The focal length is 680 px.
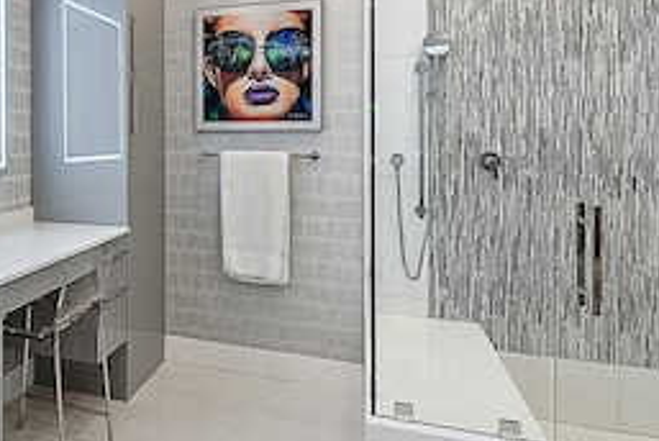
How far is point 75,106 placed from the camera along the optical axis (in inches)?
122

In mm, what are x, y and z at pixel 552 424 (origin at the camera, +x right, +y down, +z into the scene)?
(624, 607, 2458)

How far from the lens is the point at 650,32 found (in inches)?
97.4

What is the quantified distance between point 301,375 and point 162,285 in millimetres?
846

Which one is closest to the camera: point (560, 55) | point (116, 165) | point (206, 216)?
point (560, 55)

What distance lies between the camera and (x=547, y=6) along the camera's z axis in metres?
2.50

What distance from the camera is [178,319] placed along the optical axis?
375 cm

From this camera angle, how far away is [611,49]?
2466 mm

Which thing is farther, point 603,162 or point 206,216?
point 206,216

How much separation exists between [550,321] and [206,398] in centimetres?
153

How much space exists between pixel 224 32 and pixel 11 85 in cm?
118

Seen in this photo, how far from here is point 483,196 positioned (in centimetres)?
276

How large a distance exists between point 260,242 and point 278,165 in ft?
1.31

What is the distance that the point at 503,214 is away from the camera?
8.91 feet

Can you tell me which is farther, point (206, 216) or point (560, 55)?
point (206, 216)

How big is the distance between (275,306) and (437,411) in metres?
1.41

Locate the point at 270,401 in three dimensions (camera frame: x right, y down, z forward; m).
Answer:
(-0.32, 0.84, 3.39)

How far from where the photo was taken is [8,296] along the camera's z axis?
6.63 feet

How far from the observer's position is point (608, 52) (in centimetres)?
247

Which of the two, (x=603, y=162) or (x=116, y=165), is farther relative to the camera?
(x=116, y=165)

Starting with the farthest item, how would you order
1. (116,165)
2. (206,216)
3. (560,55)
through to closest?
(206,216) → (116,165) → (560,55)

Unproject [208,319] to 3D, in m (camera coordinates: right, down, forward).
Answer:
(-0.67, 0.53, 3.73)

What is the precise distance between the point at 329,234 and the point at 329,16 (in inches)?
43.4
